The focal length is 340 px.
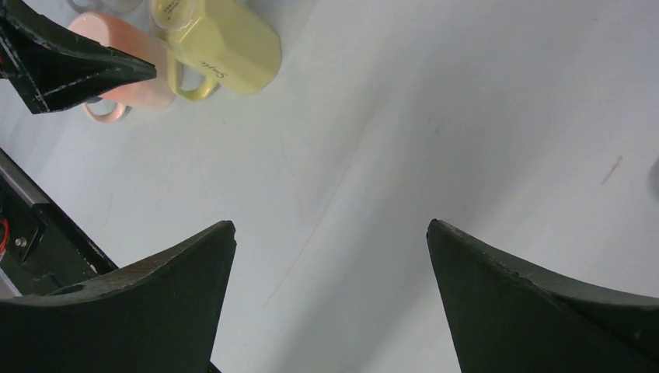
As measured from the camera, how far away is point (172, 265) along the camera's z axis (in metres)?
0.093

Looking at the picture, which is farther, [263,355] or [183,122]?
[183,122]

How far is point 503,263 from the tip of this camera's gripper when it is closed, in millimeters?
74

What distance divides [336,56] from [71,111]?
39.4 centimetres

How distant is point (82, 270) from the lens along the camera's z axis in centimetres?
44.4

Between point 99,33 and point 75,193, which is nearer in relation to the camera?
point 99,33

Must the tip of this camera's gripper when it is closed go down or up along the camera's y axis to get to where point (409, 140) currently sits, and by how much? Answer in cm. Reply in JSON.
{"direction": "up", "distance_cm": 6.2}

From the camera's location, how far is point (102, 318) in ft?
0.209

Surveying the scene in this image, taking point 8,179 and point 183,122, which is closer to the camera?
point 183,122

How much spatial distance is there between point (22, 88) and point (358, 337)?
0.321 metres

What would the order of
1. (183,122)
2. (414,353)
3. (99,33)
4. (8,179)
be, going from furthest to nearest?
(8,179) → (183,122) → (99,33) → (414,353)

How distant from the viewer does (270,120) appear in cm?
36.2

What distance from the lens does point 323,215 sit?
0.339 metres

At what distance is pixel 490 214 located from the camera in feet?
0.947

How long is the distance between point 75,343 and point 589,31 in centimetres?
36.5

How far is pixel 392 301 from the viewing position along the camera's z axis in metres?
0.314

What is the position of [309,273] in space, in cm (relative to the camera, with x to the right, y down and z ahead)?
(-2.3, 8.8, 34.1)

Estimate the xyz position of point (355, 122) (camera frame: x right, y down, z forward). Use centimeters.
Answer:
(2.3, -6.5, 33.1)

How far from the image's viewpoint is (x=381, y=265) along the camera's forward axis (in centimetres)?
31.8

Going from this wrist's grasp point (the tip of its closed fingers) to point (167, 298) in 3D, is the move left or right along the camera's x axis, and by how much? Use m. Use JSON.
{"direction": "left", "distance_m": 0.044}

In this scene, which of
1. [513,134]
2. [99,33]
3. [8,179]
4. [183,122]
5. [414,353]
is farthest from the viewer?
[8,179]

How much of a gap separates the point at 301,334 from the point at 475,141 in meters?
0.253

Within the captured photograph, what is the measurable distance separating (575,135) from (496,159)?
0.062 meters

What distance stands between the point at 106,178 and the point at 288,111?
277mm

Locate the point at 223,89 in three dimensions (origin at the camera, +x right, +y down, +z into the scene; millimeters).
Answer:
(-125, -113, 384)

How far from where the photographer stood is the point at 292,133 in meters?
0.353

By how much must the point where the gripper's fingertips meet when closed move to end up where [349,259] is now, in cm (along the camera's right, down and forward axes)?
(1.7, 5.3, 17.9)
